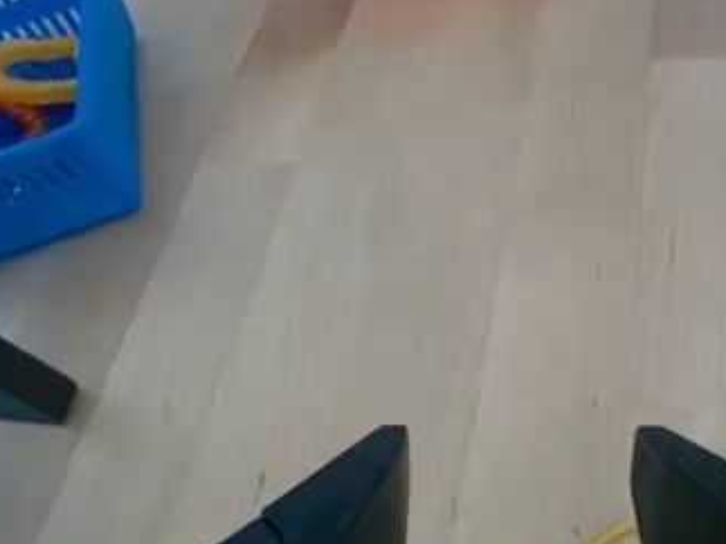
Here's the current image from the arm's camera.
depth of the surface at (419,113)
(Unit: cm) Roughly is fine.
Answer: 31 centimetres
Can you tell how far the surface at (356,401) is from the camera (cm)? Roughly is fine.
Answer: 24 centimetres
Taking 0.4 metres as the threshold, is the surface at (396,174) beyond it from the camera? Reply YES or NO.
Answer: NO
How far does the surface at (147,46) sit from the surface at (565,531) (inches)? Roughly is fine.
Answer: 12 inches
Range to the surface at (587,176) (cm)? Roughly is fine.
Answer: 27 centimetres
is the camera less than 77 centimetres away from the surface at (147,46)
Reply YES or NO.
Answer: YES
